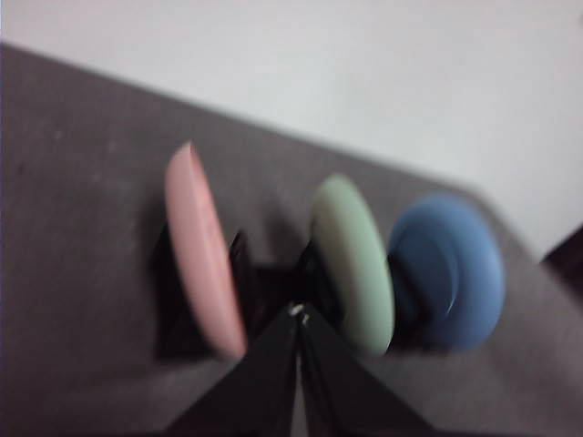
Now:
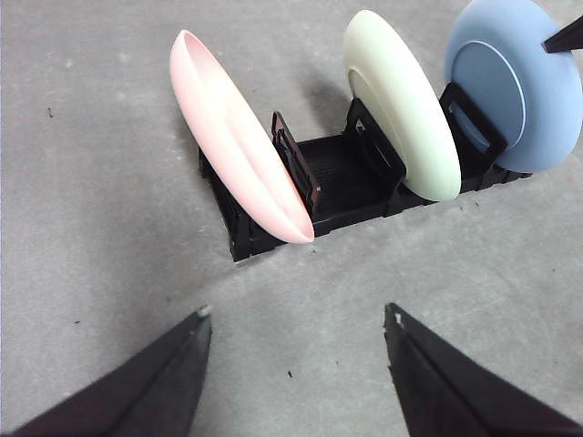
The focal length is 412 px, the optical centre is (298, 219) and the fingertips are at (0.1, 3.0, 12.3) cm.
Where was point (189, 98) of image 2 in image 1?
[179, 196]
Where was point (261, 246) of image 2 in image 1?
[190, 349]
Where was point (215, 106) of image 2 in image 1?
[199, 210]
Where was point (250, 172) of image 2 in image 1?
[213, 272]
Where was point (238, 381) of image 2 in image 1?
out of view
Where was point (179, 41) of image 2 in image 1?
[185, 151]
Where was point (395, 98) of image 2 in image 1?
[351, 249]
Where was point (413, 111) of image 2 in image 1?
[364, 263]
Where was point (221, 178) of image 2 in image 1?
[183, 269]
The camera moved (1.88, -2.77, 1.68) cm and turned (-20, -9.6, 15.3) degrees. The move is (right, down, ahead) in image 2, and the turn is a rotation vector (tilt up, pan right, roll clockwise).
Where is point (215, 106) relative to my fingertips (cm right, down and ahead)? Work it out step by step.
Match in image 1: (199, 210)
Lens distortion: small
Corrected for the turn = (199, 210) rotated by (20, 9.6, -15.3) degrees = (247, 82)
Parallax in x = 247 - 215 = 32 px
Pixels from centre = 247 - 298 = -51 px
Depth = (focal length × move right - pixels from centre × move ahead) / parallax = (412 × 1.88 - (-51) × 1.68) / 32 = (774.56 - (-85.68)) / 32 = 860.24 / 32 = 26.9 cm
Right of the camera = (x - centre x) × depth / focal length = (215 - 298) × 26.9 / 412 = -5.4 cm
Down from the camera = (y - centre y) × depth / focal length = (106 - 219) × 26.9 / 412 = -7.4 cm
Offset = (right, down, depth) - fingertips = (-5.4, -7.4, 26.9) - (0.1, 3.0, 12.3) = (-5.5, -10.4, 14.6) cm
Between the fingers? no
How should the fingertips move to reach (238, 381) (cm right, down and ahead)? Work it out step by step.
Match in image 1: out of view, so can't triangulate
Estimated depth ≈ 33.9 cm
Right of the camera = (x - centre x) × depth / focal length = (238 - 298) × 33.9 / 412 = -4.9 cm
Down from the camera = (y - centre y) × depth / focal length = (381 - 219) × 33.9 / 412 = 13.3 cm
Offset = (right, down, depth) - fingertips = (-4.9, 13.3, 33.9) - (0.1, 3.0, 12.3) = (-5.0, 10.3, 21.6) cm
Between the fingers? no
